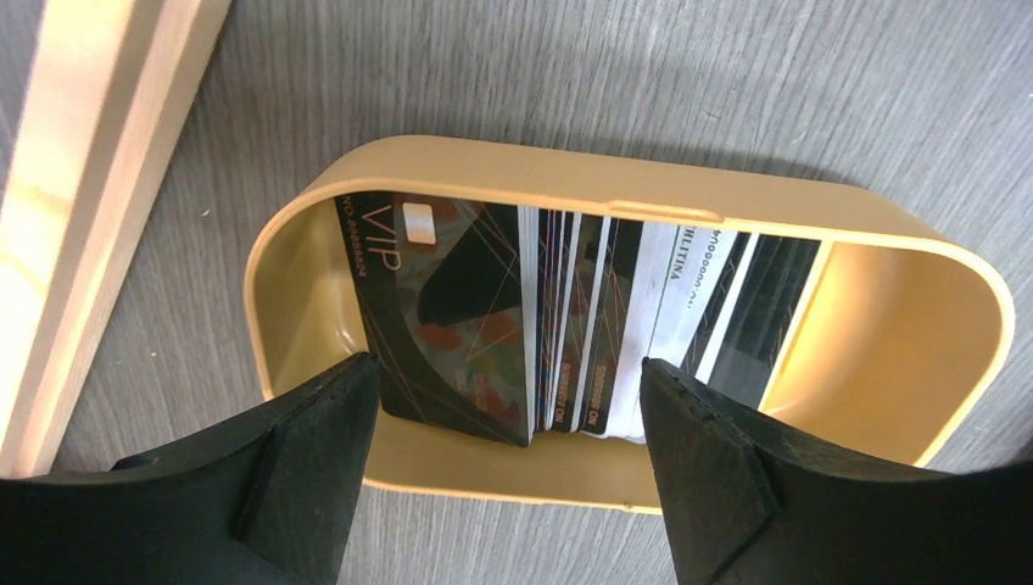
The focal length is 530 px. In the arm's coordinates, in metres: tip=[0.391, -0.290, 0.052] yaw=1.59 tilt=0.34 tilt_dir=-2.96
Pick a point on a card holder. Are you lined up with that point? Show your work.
Card holder: pixel (913, 310)
Where the gripper would land: (508, 349)
Offset right in the image ~ 0.119 m
Offset up in the image ~ 0.008 m
Image right, in the arm's axes = (cos(yaw), sin(yaw)) = (cos(1.59), sin(1.59)) = (-0.019, 1.000)
Image up, in the arm's axes = (-sin(yaw), cos(yaw)) = (-1.000, -0.019)
Move = offset right * image right + offset up * image up = 0.119 * (-0.019, 1.000) + 0.008 * (-1.000, -0.019) = (-0.010, 0.119) m
Target = tip + move = (0.391, -0.290) + (-0.010, 0.119) = (0.381, -0.171) m
Distance to move = sqrt((-0.010)**2 + 0.119**2) = 0.119 m
Lined up (within 0.02 m)? 0.119 >= 0.02, so no
